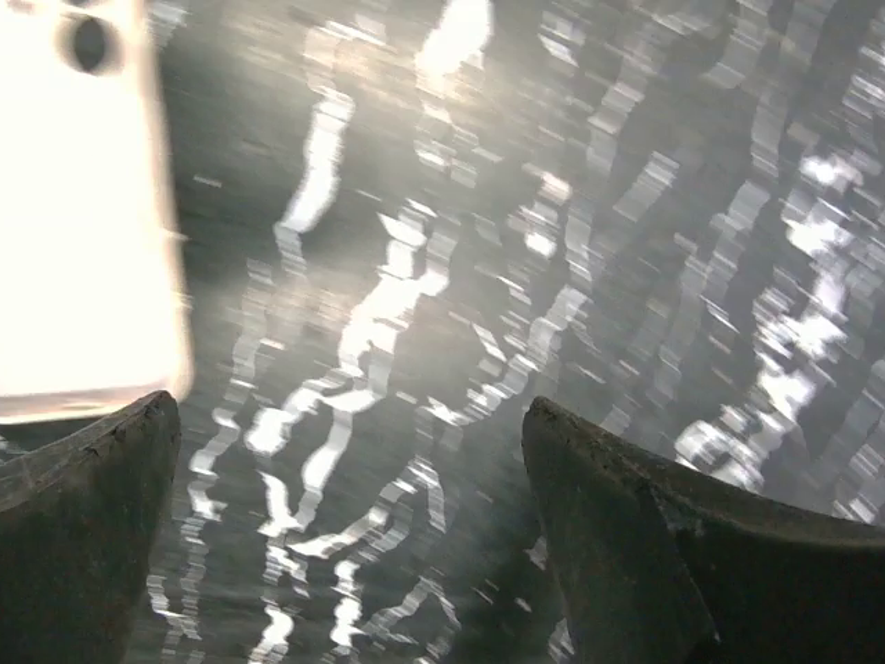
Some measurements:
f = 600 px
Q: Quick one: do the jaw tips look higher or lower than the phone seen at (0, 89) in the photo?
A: lower
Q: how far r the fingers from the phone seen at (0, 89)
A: 14.0 cm
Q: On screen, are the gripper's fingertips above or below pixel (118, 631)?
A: above
